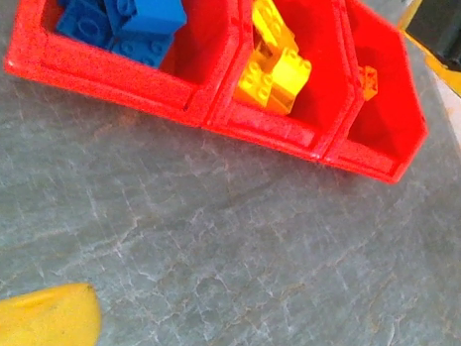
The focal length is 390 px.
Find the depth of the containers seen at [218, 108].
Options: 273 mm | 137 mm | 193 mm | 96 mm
273 mm
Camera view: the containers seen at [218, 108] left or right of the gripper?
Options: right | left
left
